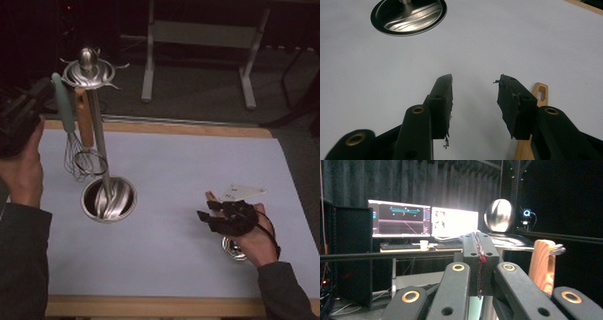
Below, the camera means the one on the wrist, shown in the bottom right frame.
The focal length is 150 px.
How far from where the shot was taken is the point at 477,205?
7.788 ft

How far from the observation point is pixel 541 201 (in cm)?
131.3

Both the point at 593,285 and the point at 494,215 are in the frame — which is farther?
the point at 593,285

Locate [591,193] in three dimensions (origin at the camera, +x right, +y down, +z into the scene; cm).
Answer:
(89.6, -32.3, 99.4)

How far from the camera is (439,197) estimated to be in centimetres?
204.5

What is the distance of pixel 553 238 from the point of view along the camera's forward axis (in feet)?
3.94

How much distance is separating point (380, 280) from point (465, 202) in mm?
1606

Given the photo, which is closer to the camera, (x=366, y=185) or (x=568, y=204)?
(x=568, y=204)

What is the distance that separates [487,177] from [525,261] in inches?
62.56

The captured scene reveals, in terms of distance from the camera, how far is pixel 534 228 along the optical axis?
139.6 centimetres

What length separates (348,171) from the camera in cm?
154.8

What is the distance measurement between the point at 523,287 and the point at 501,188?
1617mm

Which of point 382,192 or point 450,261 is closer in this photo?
point 382,192

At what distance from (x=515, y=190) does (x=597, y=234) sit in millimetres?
783

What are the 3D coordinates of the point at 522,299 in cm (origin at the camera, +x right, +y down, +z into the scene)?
(2.2, 2.2, 5.3)

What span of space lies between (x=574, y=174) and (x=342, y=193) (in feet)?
7.14

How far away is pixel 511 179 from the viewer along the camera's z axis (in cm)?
149.5

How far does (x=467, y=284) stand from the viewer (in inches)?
2.45

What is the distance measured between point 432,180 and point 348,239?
3.949 ft

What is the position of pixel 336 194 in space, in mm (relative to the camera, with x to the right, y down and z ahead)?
(-1326, -487, 1523)

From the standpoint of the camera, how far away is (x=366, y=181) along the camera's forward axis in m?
1.63

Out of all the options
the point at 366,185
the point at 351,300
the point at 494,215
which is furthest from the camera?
the point at 366,185

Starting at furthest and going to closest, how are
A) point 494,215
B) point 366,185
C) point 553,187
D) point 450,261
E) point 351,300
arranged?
point 450,261 → point 366,185 → point 351,300 → point 553,187 → point 494,215
